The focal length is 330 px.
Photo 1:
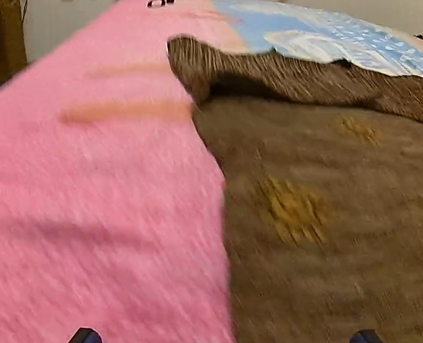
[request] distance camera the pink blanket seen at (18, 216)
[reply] 17.3 cm
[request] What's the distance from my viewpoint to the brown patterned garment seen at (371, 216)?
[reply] 20.5 cm
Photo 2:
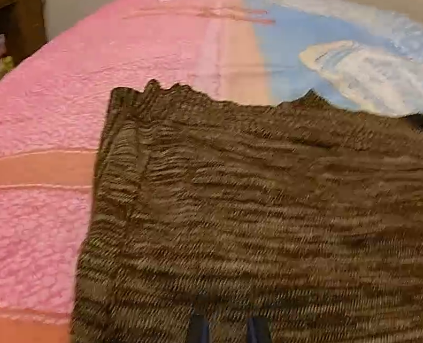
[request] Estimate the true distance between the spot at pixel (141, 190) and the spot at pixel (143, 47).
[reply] 27.7 cm
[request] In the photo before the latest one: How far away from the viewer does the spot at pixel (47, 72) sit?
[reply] 39.6 cm
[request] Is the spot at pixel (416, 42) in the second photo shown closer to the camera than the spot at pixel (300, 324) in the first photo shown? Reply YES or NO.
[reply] NO
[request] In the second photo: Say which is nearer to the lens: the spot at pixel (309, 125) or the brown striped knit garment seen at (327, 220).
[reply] the brown striped knit garment seen at (327, 220)
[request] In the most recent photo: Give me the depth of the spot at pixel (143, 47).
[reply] 36.9 cm
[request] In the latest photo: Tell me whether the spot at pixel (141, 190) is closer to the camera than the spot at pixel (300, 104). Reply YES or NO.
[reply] YES
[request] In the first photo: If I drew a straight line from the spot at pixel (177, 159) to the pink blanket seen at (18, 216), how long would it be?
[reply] 11.4 cm
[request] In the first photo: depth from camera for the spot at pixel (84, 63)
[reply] 41.6 cm
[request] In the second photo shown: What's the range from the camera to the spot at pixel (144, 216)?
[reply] 13.4 cm
